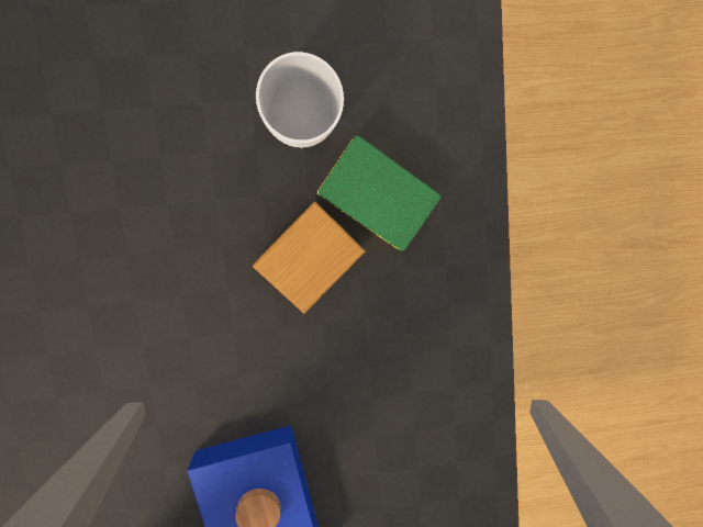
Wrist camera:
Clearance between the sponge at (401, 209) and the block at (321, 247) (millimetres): 7 millimetres
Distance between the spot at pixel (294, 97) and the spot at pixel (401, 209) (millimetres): 127 millimetres
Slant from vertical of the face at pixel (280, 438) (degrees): 0°
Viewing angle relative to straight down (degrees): 11°
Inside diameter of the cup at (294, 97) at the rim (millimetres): 57 millimetres
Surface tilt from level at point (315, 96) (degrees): 0°
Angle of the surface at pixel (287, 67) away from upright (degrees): 2°
